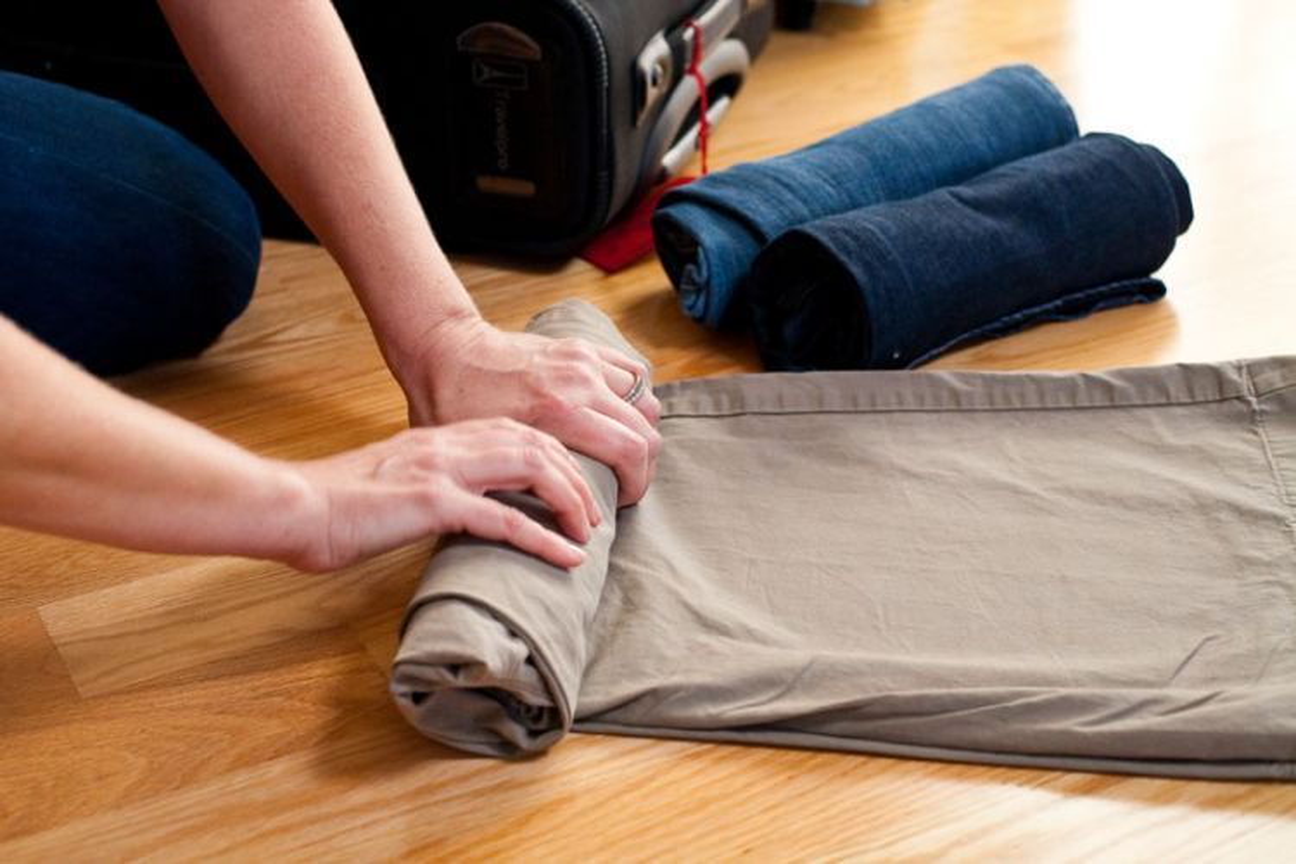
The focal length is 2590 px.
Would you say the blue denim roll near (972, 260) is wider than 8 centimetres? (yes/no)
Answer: Yes
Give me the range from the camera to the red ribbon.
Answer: 198 centimetres
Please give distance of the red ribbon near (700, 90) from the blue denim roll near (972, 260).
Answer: 37 centimetres
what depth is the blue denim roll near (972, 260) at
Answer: 168 centimetres
